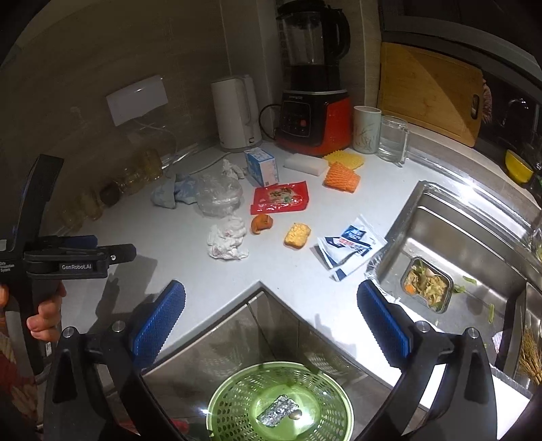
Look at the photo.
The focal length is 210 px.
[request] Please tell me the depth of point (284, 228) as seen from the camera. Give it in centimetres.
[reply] 38 centimetres.
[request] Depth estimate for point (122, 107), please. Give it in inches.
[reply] 17 inches.
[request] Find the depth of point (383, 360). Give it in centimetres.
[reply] 19 centimetres.
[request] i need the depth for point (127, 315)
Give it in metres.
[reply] 0.26 metres.
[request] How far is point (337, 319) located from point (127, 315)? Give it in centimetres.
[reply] 33 centimetres.
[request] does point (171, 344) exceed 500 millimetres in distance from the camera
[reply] No.
